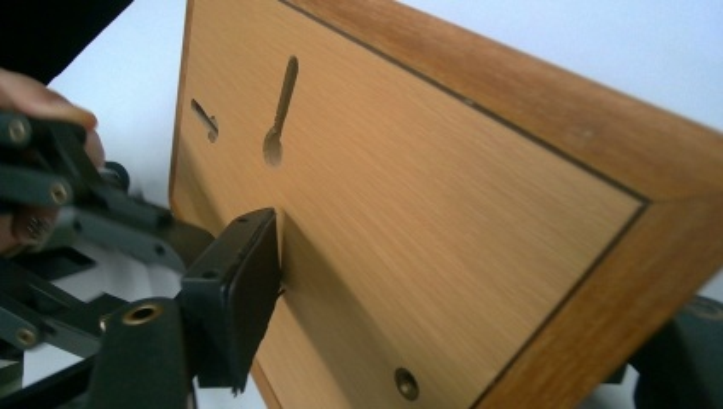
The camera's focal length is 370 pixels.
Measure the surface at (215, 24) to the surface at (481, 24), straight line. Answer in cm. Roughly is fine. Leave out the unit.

12

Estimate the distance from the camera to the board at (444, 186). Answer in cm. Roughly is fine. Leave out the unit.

7

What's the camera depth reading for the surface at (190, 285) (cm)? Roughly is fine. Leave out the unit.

7

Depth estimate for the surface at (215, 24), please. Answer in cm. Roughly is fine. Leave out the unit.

14

